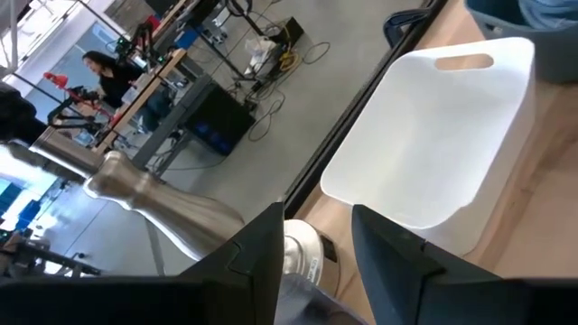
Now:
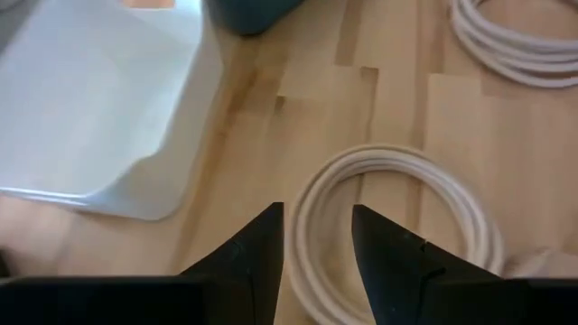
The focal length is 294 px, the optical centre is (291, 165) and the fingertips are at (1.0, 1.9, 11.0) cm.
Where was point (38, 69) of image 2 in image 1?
[375, 123]
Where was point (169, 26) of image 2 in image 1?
[480, 83]
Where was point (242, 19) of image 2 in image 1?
[563, 68]
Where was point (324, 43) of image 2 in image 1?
out of view
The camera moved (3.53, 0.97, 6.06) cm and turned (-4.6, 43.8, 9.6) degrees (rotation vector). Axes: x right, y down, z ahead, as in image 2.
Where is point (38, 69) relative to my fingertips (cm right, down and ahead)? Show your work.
Match in image 1: (375, 123)
Lens distortion: small
Corrected for the turn = (375, 123) rotated by (4.6, -43.8, -9.6) degrees = (124, 98)
Parallax in x = 124 − 38 = 86 px
Pixels from centre = 124 − 291 = -167 px
Depth = (focal length × move right − pixels from centre × move ahead) ÷ parallax = (294 × 3.53 − (-167) × 6.06) ÷ 86 = (1037.82 − (-1012.02)) ÷ 86 = 2049.84 ÷ 86 = 23.8 cm
Right of the camera ≈ -20.8 cm
Down from the camera ≈ -7.8 cm
Offset = (right, down, depth) − fingertips = (-20.8, -7.8, 23.8) − (1.0, 1.9, 11.0) = (-21.8, -9.7, 12.8) cm
Is that point where the fingertips would close? no
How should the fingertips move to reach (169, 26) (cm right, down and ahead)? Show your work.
Match in image 1: (480, 83)
Lens distortion: small
Corrected for the turn = (480, 83) rotated by (4.6, -43.8, -9.6) degrees = (220, 60)
Parallax in x = 220 − 169 = 51 px
Pixels from centre = 220 − 291 = -71 px
Depth = (focal length × move right − pixels from centre × move ahead) ÷ parallax = (294 × 3.53 − (-71) × 6.06) ÷ 51 = (1037.82 − (-430.26)) ÷ 51 = 1468.08 ÷ 51 = 28.8 cm
Right of the camera ≈ -12.1 cm
Down from the camera ≈ -13.7 cm
Offset = (right, down, depth) − fingertips = (-12.1, -13.7, 28.8) − (1.0, 1.9, 11.0) = (-13.1, -15.6, 17.8) cm
Is that point where the fingertips would close? no
